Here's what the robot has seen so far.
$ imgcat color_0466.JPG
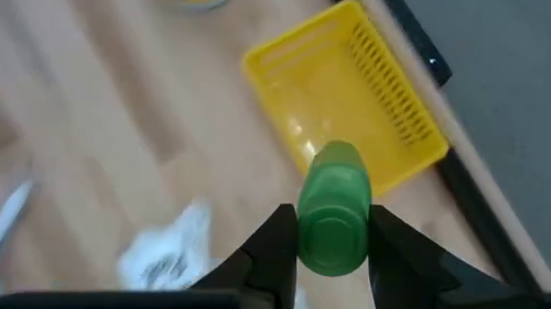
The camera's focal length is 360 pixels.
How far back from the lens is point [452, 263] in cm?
6.7
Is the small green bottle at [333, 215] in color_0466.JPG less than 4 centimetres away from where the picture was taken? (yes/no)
No.
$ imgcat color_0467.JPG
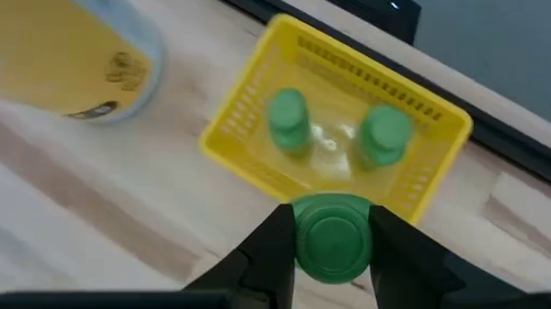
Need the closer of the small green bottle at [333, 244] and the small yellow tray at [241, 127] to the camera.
small green bottle
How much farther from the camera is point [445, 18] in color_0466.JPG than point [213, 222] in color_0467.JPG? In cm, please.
93.0
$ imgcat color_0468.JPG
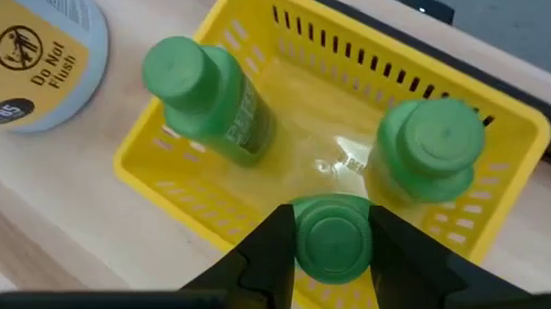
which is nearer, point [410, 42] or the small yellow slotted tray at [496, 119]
small yellow slotted tray at [496, 119]
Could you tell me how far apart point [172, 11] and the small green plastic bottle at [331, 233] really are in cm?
20.7
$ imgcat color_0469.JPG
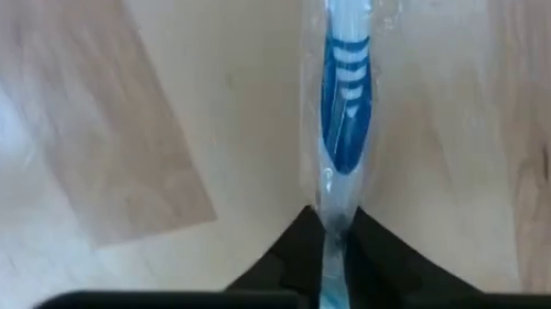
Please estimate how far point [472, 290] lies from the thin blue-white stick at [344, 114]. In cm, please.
4.9
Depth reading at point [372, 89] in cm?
9.1
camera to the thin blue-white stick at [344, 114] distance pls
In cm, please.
9.0
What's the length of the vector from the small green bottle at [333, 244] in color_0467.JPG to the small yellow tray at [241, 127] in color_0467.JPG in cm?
19.7
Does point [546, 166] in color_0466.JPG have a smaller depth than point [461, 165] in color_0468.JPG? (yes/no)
No.
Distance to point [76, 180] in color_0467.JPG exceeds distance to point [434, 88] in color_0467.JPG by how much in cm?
4.5
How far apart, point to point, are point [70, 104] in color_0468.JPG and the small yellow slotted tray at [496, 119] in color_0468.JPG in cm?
23.8
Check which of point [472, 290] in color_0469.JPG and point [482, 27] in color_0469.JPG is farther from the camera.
point [482, 27] in color_0469.JPG
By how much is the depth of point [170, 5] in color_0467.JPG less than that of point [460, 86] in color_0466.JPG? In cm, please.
87.6
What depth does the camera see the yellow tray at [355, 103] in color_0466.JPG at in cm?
34.0
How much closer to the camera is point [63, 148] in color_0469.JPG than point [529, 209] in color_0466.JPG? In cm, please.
104.3
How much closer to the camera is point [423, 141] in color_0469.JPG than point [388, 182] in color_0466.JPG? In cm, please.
19.2
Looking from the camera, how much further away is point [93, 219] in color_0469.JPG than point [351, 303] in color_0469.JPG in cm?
2.6
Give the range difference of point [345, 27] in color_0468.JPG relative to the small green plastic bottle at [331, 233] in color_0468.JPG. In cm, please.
6.7
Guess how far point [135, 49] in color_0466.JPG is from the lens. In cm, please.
35.3
